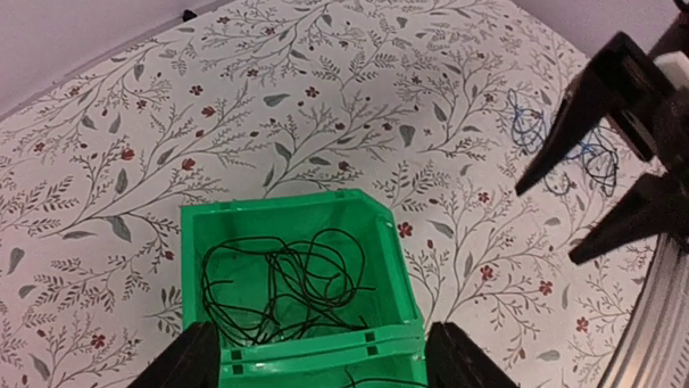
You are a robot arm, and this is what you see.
**Question:** Can you tell me the distance from the gripper's fingers to the green plastic bin at pixel [291, 219]? Reply in plain English.
**Answer:** roughly 21.4 centimeters

